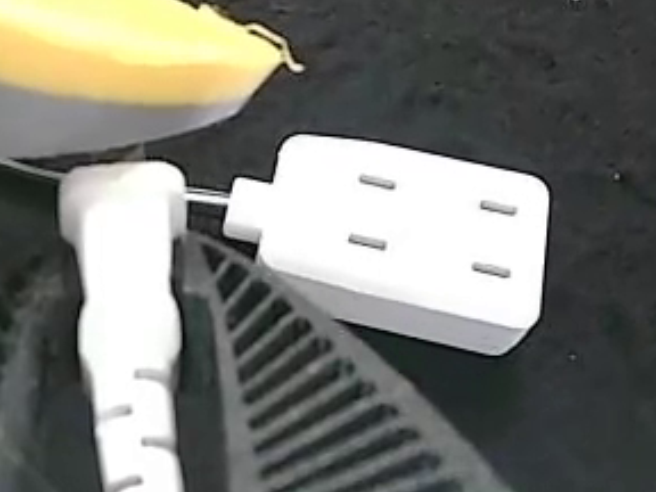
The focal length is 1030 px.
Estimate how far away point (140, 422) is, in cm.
10.5
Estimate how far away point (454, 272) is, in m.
0.178
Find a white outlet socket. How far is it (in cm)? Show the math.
Position in the image: (392, 235)
Edge pixels: (226, 205), (545, 272)
Size in pixels = √((545 - 226)² + (272 - 205)²) = 326 px
Real size ≈ 5.7 cm
Depth = focal length · real size / size in pixels = 1030 · 5.7 / 326 = 18.0 cm
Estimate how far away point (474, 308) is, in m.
0.175
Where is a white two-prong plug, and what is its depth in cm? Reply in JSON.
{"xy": [128, 335], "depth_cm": 11.0}
